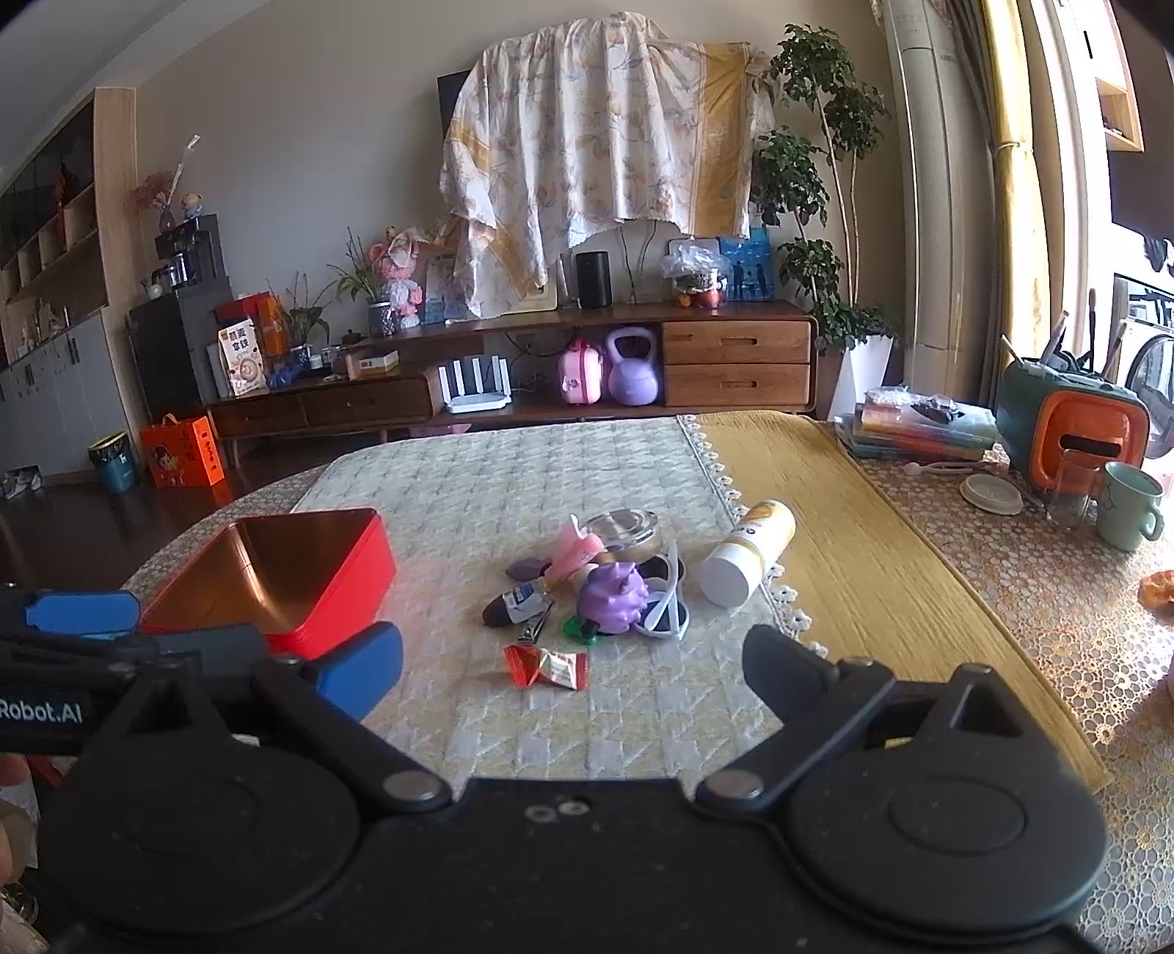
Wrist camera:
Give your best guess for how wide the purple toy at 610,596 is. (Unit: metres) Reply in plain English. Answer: The width across the purple toy at 610,596 works out to 0.050 metres.
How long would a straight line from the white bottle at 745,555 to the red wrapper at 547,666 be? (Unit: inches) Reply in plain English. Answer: As the crow flies, the white bottle at 745,555 to the red wrapper at 547,666 is 6.5 inches.
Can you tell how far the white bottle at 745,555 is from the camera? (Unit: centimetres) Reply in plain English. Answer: The camera is separated from the white bottle at 745,555 by 39.1 centimetres.
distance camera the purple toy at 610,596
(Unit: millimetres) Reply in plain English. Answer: The estimated depth of the purple toy at 610,596 from the camera is 366 millimetres.
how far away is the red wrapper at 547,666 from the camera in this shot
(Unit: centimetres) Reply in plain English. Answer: Seen from the camera, the red wrapper at 547,666 lies at a depth of 34.5 centimetres.
